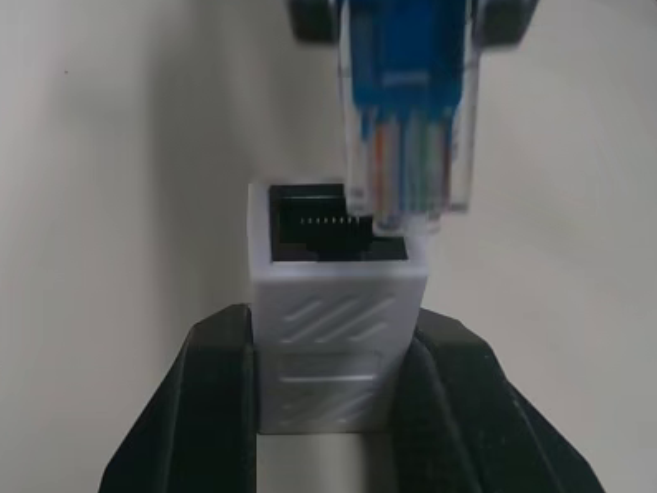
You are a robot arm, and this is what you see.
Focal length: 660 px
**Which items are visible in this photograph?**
A white coupler, a blue cable with a clear plug, and dark gripper fingers.

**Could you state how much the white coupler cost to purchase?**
The price of the coupler cannot be determined from the photograph.

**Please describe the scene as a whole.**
A pair of dark gripper fingers holds a white coupler with its open socket in view against a pale, plain background. Above it, a blue cable ending in a clear plug with coloured wires is held between dark pieces at the top of the view. The plug is out of focus and overlaps a corner of the coupler in the image.

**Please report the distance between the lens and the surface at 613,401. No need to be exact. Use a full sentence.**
The surface at 613,401 sits 102 mm from the camera.

